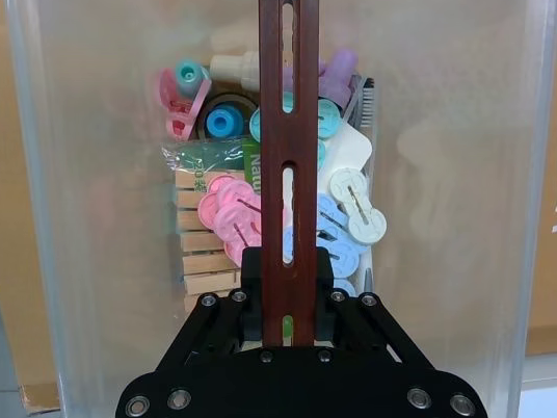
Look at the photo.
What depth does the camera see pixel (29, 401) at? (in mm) Depth: 337 millimetres.
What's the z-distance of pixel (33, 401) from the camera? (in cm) About 33.7 centimetres from the camera.
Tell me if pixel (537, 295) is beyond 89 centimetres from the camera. no
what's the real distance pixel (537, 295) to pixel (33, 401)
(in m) It's about 0.467 metres.
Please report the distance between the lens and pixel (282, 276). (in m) Pixel (282, 276) sits about 0.149 metres away.
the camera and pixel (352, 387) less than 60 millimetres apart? no
